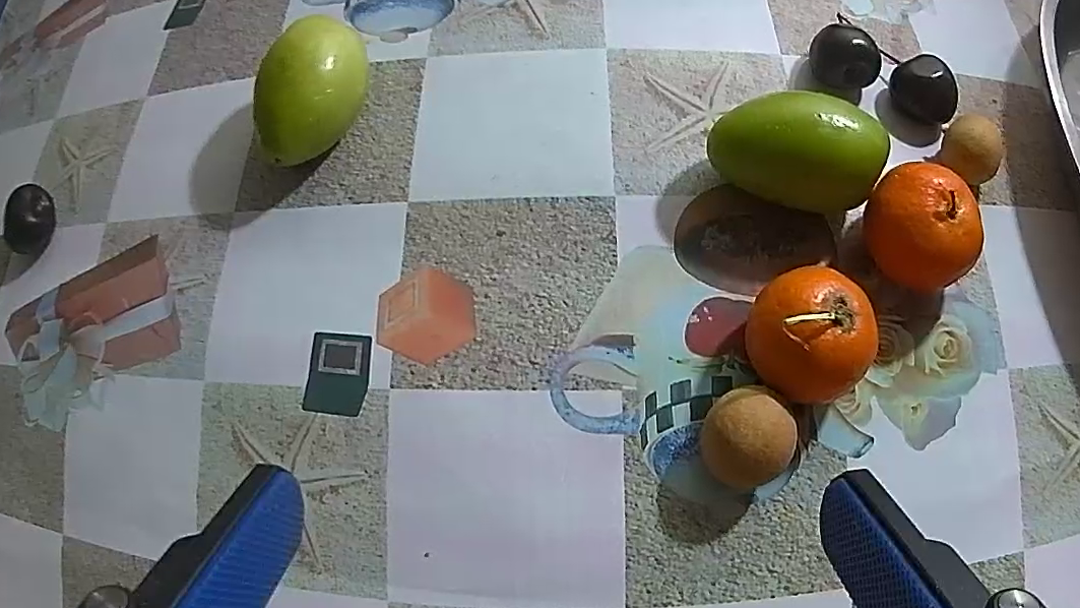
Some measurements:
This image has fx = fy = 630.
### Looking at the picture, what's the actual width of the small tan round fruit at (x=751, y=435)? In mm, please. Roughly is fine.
26 mm

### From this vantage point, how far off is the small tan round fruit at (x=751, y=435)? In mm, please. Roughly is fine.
148 mm

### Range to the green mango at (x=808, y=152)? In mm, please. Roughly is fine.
167 mm

